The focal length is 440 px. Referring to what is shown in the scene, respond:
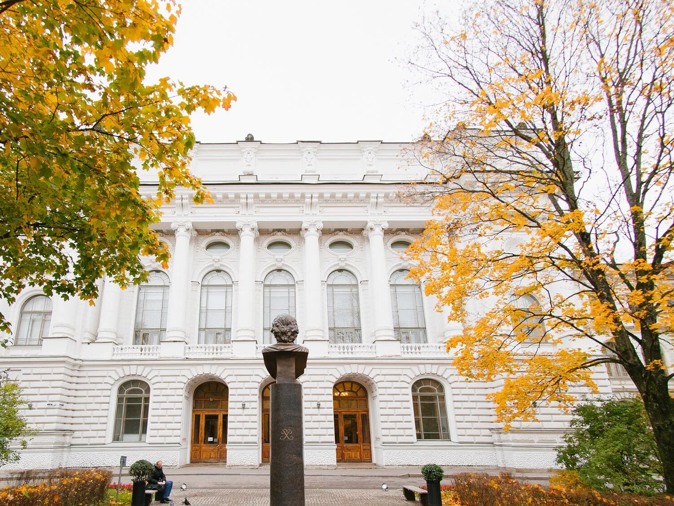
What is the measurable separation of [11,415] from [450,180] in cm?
1315

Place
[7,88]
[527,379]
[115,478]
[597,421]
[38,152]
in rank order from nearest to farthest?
[38,152]
[7,88]
[527,379]
[597,421]
[115,478]

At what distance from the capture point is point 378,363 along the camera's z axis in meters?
23.1

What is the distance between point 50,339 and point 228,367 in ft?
30.3

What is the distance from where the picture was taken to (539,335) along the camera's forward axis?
24.0 metres

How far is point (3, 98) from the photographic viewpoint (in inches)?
178

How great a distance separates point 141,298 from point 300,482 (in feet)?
70.5

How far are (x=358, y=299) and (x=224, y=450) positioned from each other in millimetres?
11130

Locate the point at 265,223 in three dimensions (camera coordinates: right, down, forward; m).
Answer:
(-4.43, -1.74, 26.33)

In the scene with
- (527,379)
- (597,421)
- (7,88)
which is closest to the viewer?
(7,88)

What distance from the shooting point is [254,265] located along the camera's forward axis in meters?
25.6

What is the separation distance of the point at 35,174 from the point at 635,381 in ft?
41.4

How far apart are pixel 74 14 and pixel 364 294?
2291 centimetres

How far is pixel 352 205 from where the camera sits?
26855mm

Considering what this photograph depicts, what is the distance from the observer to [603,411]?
13.0 m

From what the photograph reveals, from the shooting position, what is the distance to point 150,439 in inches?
797

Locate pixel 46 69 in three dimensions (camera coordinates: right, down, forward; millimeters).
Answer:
(-3455, -2174, 4938)

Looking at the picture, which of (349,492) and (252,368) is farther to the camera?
(252,368)

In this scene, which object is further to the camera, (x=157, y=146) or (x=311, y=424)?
(x=311, y=424)

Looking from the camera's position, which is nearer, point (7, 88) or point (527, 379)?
point (7, 88)

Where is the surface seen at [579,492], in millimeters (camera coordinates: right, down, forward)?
(5248, 5326, 10373)

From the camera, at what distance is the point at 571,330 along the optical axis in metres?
23.7

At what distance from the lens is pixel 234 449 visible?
812 inches
